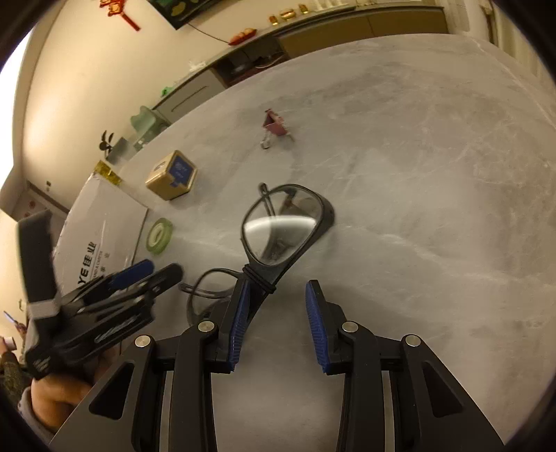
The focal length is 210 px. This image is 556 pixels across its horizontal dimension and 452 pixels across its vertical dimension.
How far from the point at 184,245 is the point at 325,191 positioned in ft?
0.52

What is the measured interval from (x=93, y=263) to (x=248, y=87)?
0.42 metres

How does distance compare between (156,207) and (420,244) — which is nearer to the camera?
(420,244)

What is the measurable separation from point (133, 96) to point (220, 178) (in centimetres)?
218.9

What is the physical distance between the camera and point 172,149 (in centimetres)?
40.1

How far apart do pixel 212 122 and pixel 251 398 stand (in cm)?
41.6

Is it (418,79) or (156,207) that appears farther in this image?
(156,207)

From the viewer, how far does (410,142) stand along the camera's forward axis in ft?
0.47

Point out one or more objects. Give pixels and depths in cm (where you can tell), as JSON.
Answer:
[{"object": "pink binder clip", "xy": [275, 127], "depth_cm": 21.0}, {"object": "glasses", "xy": [281, 223]}]

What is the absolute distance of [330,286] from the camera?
5.13 inches

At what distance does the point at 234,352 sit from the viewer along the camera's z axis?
7.2cm

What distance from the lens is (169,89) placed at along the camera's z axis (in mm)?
1375

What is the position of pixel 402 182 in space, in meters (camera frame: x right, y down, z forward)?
(0.094, -0.036, 0.135)

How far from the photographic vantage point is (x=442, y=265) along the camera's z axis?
0.10 meters

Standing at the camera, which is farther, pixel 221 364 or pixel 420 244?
pixel 420 244

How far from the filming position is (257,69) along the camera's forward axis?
1.16m

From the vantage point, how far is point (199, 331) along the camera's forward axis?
7.5 centimetres

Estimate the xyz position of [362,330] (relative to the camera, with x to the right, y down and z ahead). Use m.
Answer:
(0.035, 0.040, 0.073)
